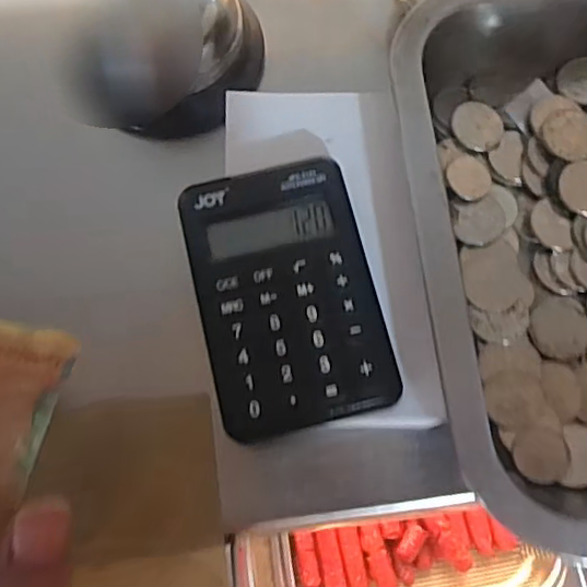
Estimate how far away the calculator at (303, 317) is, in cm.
21.7
